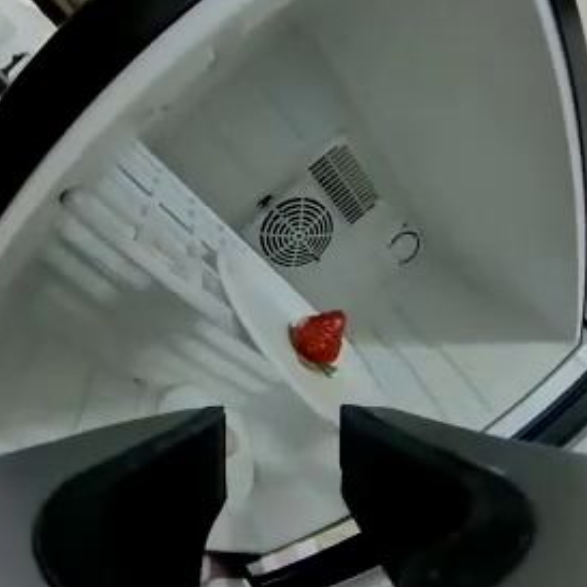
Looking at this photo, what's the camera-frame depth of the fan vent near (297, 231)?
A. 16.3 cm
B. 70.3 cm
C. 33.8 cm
C. 33.8 cm
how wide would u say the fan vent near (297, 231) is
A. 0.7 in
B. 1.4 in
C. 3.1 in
C. 3.1 in
